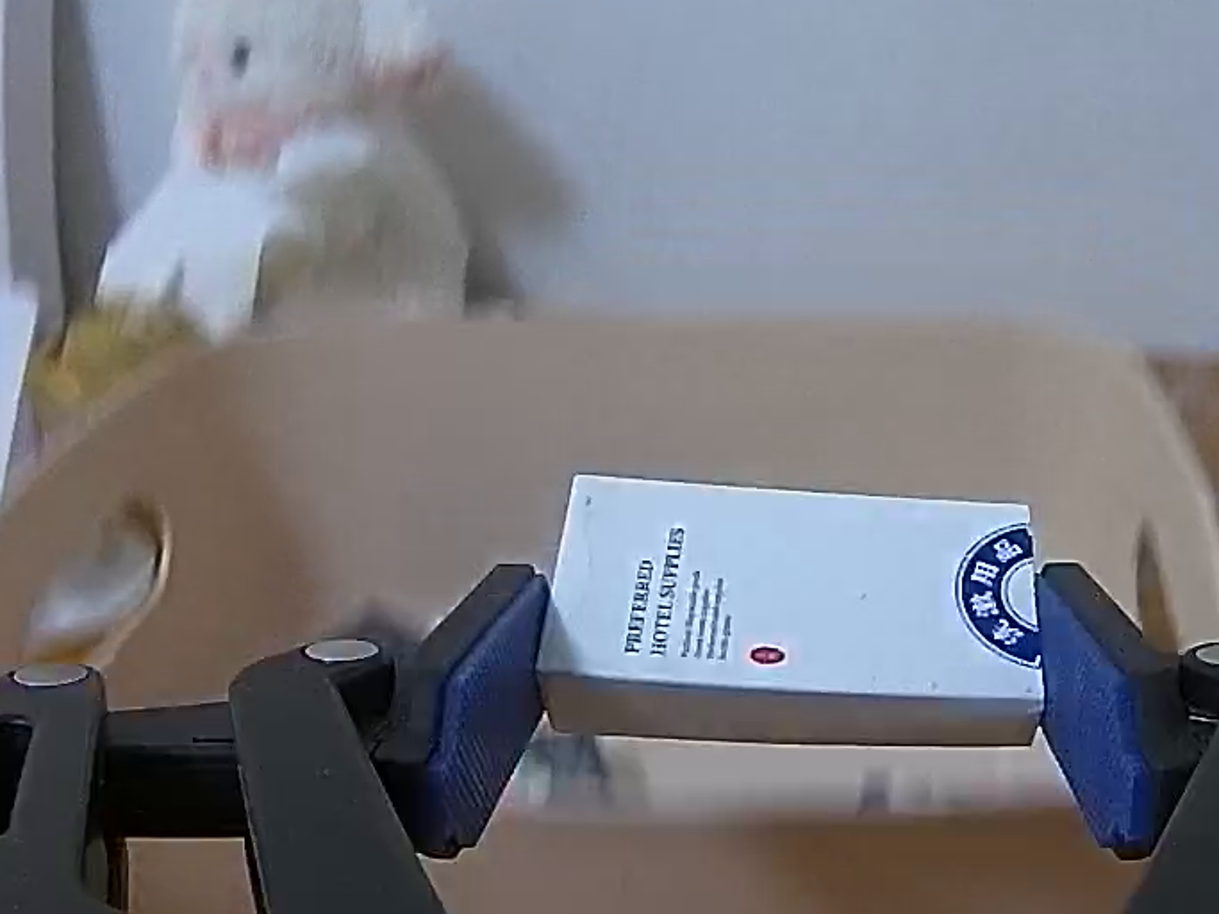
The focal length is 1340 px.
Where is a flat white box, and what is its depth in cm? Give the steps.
Position in the image: (793, 609)
Edges: (789, 744), (800, 490)
Size in pixels = √((800 − 789)² + (744 − 490)²) = 254 px
Real size ≈ 2.8 cm
Distance from the camera = focal length × real size / size in pixels = 1340 × 2.8 / 254 = 14.8 cm
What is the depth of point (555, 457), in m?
0.41
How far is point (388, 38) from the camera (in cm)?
58.1
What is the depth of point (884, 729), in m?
0.13
